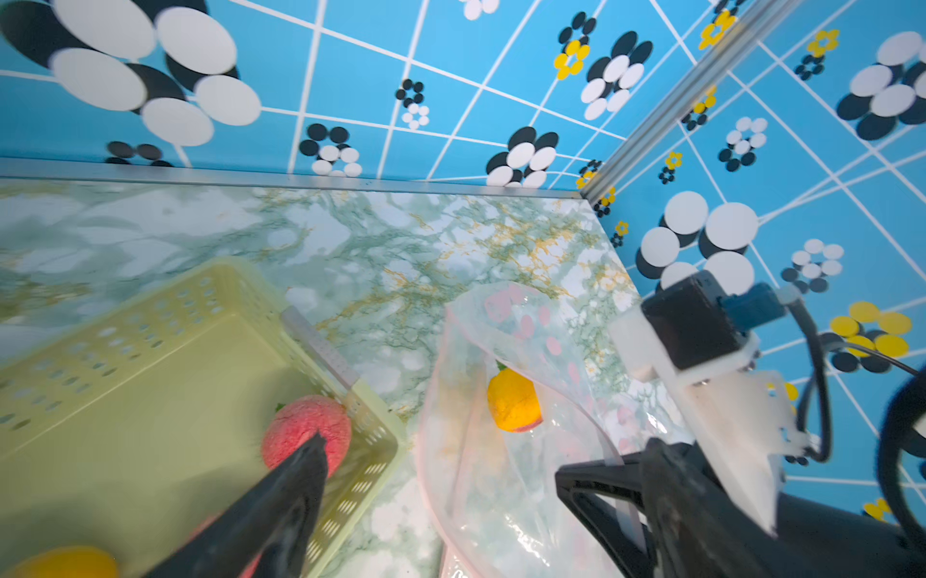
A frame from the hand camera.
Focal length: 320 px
<question>In which lateral direction, left or right, does the pale green perforated basket at (140, 406) sit relative to the gripper?</question>
<answer>Left, no doubt.</answer>
